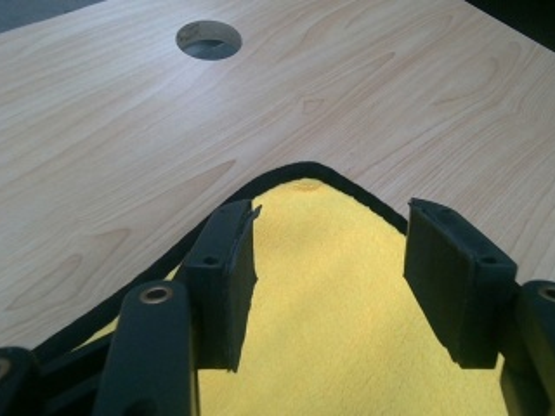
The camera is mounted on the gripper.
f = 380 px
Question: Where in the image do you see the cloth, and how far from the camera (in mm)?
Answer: <323, 345>, 173 millimetres

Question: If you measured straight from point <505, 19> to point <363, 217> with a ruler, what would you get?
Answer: It comes to 307 millimetres.

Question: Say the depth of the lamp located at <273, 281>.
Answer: I don't see a lamp.

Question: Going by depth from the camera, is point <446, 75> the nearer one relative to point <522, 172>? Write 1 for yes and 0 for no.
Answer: 0

